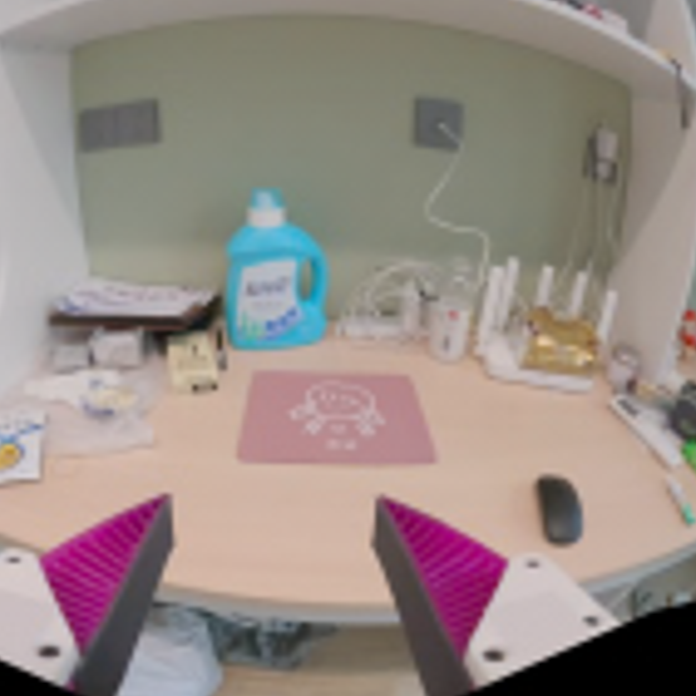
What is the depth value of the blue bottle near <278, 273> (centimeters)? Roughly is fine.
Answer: Around 70 centimeters.
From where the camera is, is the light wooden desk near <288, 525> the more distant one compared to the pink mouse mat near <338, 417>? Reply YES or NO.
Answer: NO
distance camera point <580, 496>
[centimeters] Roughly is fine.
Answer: Maybe 50 centimeters.
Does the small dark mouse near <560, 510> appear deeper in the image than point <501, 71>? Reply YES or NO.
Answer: NO
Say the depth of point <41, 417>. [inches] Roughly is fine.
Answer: Its depth is about 20 inches.
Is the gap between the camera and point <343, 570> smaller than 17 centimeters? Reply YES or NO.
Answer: NO
